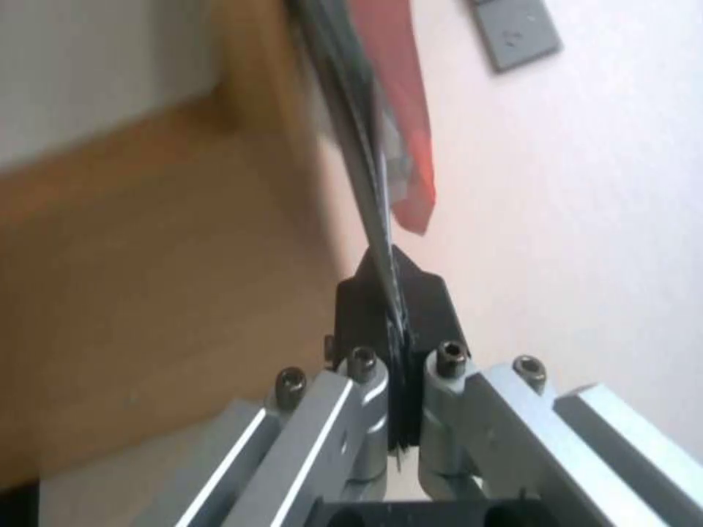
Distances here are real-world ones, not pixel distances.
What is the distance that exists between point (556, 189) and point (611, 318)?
12.3 cm

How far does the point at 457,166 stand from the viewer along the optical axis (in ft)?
1.432

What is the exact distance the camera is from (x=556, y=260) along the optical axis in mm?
400

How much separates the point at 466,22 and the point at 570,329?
327mm

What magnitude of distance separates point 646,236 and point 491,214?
0.172 meters

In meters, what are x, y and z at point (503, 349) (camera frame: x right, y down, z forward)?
(0.164, 0.071, 0.383)

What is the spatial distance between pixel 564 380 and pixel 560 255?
0.105 m

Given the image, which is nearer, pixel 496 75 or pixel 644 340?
pixel 644 340

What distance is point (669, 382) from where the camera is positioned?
361mm

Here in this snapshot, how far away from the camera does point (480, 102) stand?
453 millimetres

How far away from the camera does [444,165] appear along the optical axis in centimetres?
43.9

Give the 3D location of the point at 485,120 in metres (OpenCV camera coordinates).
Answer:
(0.168, -0.135, 0.447)

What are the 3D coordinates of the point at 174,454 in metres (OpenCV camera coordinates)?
(-0.194, 0.158, 0.385)

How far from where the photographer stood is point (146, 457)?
1.293 ft

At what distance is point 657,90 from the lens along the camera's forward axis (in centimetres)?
43.6

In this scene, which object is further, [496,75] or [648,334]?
[496,75]

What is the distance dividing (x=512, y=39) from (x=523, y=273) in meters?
0.242

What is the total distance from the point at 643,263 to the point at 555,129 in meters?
0.150

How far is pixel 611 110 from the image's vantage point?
435mm

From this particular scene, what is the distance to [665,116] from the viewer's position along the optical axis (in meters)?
0.428
